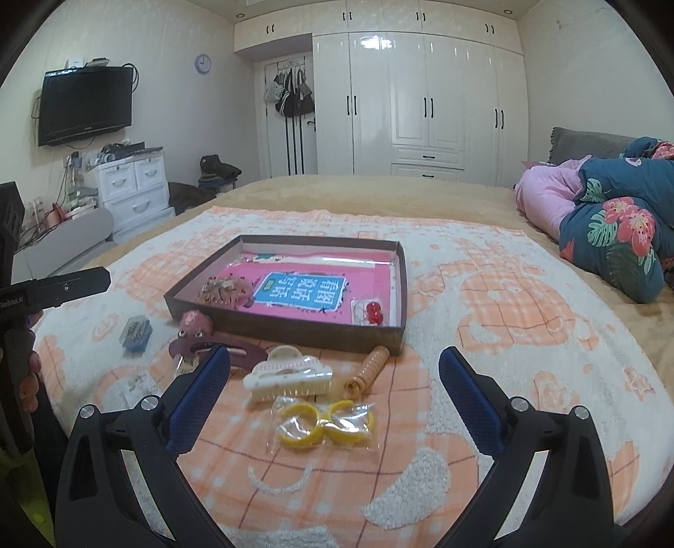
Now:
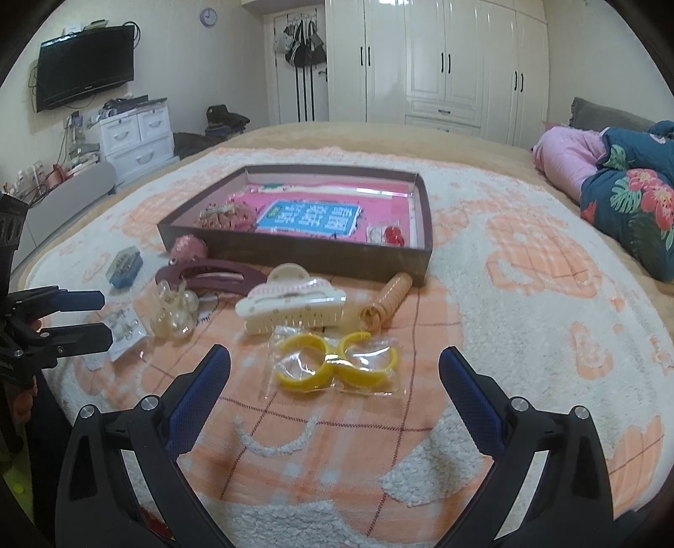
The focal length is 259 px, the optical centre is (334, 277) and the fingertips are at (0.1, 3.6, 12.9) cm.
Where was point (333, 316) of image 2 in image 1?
[323, 387]
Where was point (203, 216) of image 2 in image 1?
[205, 290]
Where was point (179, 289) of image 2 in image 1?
[193, 363]
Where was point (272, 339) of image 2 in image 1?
[274, 407]
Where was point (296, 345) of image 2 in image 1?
[293, 412]
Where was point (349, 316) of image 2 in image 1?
[335, 387]
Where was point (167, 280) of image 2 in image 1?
[181, 354]
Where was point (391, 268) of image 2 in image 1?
[370, 343]
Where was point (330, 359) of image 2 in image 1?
[321, 423]
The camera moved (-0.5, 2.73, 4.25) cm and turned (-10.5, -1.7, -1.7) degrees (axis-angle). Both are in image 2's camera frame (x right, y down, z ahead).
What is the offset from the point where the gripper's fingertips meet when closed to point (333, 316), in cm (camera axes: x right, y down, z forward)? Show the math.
Same point in image 1: (323, 387)
Lens distortion: too large to triangulate
Depth ≈ 17.5 cm
Right of the camera = (x − centre x) × depth / focal length = (333 − 334) × 17.5 / 259 = -0.1 cm
Down from the camera = (y − centre y) × depth / focal length = (316 − 277) × 17.5 / 259 = 2.6 cm
Offset = (right, down, depth) − fingertips = (-0.1, 2.6, 17.5) − (0.1, 3.6, 12.9) = (-0.2, -1.0, 4.6) cm
Between the fingers? no
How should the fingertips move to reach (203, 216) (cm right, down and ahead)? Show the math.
Same point in image 1: (205, 290)
Lens distortion: too large to triangulate
Depth ≈ 27.8 cm
Right of the camera ≈ -15.9 cm
Down from the camera ≈ -7.3 cm
Offset = (right, down, depth) − fingertips = (-15.9, -7.3, 27.8) − (0.1, 3.6, 12.9) = (-16.0, -10.9, 14.9) cm
Between the fingers? no
